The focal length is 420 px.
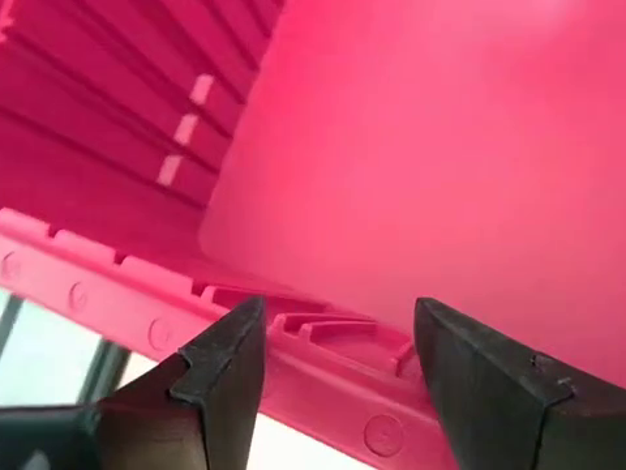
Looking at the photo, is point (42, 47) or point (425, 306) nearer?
point (425, 306)

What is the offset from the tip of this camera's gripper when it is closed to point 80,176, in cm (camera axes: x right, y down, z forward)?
(-11.7, -4.8, 8.6)

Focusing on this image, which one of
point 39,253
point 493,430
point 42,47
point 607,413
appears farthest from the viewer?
point 42,47

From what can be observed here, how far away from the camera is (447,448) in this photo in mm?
93

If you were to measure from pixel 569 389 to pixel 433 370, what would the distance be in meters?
0.035

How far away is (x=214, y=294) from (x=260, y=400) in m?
0.035

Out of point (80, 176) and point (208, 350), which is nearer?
point (208, 350)

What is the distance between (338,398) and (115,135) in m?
0.178

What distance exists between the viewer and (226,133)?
280 mm

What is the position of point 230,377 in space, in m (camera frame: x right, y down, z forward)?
(-0.014, 0.024, 0.072)

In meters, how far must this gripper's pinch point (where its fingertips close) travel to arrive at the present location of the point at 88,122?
0.161

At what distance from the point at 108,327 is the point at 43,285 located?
1.07 inches

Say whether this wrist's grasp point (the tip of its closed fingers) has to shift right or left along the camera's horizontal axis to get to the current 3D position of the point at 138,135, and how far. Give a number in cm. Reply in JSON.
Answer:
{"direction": "left", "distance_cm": 10.0}

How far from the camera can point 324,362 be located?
10.4cm

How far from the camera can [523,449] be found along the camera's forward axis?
0.209 feet

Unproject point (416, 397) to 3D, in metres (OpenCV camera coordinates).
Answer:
(0.024, 0.038, 0.100)

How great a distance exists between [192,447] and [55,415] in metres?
0.025

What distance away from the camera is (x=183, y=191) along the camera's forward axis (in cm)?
25.9

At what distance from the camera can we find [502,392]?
0.068 m

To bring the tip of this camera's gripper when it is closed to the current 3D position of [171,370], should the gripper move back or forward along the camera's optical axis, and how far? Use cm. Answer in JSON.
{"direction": "back", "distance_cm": 4.3}

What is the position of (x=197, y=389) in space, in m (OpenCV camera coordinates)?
(-0.017, 0.023, 0.061)

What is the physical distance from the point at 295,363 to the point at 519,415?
53mm

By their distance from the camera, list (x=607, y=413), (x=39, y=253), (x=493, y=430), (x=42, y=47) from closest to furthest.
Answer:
1. (x=607, y=413)
2. (x=493, y=430)
3. (x=39, y=253)
4. (x=42, y=47)

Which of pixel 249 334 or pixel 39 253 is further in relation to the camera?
pixel 39 253

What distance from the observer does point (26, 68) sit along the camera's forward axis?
0.168 m

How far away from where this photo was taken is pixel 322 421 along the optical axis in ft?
0.326

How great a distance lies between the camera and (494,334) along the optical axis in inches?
3.26
